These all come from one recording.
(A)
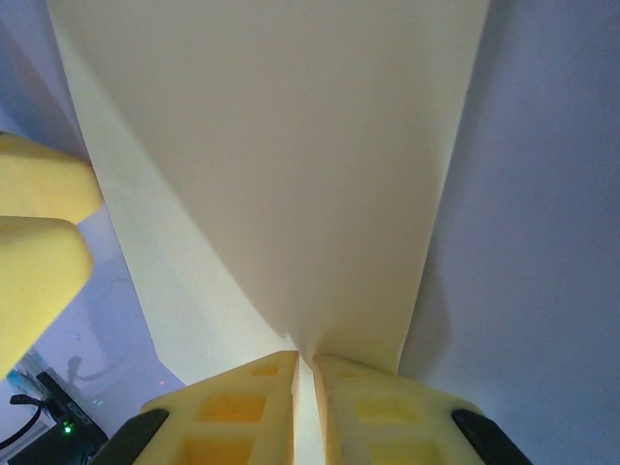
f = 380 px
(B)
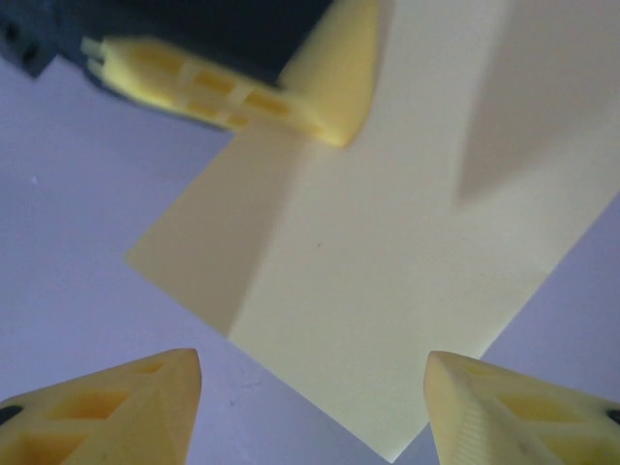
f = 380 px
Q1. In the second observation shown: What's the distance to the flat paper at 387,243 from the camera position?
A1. 137 mm

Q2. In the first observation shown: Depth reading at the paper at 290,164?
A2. 69 mm

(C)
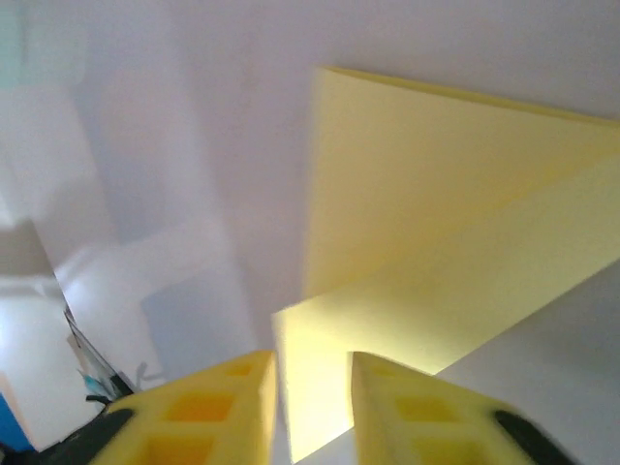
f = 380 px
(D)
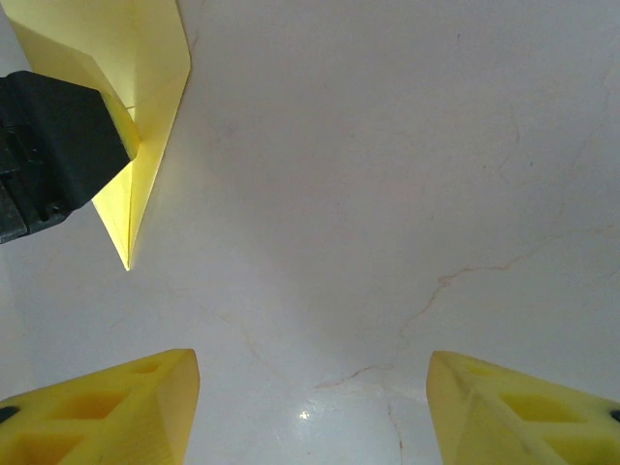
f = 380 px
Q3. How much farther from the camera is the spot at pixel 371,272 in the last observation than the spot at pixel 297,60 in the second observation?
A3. 87 mm

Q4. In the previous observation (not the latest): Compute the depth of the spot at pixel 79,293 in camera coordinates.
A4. 502 mm

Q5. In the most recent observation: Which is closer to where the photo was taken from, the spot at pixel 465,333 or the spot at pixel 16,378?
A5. The spot at pixel 465,333

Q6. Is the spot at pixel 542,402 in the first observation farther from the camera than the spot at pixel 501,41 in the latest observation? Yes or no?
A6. No

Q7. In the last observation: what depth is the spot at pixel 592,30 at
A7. 110 mm

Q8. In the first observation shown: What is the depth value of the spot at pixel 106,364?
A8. 234 mm

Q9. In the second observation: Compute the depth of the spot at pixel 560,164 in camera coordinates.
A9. 127 mm

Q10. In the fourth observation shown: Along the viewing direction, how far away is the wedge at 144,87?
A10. 215 mm

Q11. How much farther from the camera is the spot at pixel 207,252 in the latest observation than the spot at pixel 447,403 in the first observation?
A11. 141 mm

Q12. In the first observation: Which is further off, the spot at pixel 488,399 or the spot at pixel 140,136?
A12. The spot at pixel 140,136

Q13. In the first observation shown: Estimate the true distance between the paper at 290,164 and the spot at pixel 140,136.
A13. 48 mm

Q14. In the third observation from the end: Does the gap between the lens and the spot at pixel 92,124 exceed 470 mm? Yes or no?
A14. No

